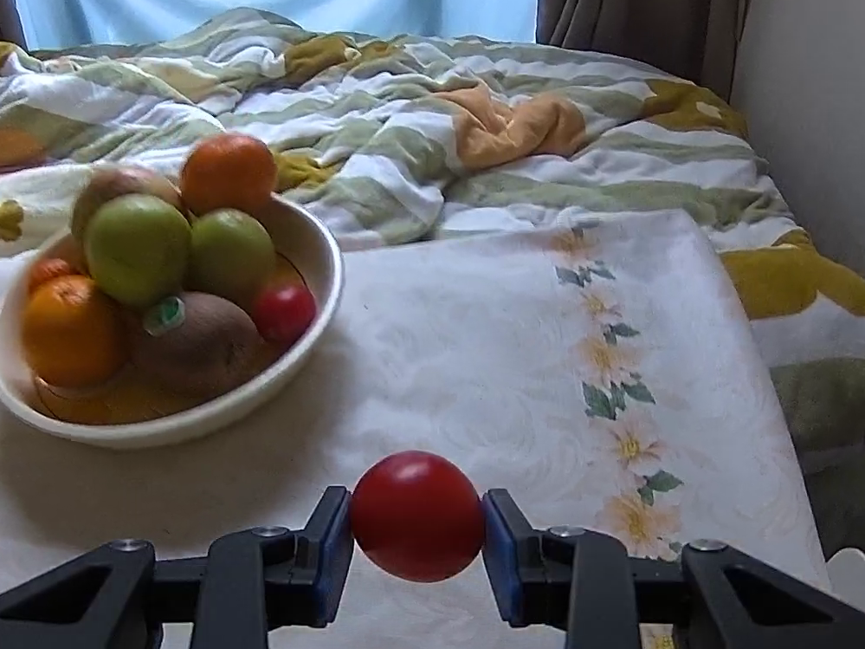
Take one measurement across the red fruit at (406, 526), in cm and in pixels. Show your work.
Real size ~ 2.6 cm
Opposite edges: (370, 557), (466, 477)
Size in pixels = sqrt((466 - 370)**2 + (557 - 477)**2) = 125 px
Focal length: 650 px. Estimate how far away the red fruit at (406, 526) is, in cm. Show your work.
Depth = focal length * real size / size in pixels = 650 * 2.6 / 125 = 13.5 cm
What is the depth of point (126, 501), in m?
0.258
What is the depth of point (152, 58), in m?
1.084
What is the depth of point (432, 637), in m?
0.220
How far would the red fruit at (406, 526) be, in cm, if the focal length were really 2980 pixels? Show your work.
Depth = focal length * real size / size in pixels = 2980 * 2.6 / 125 = 62.0 cm
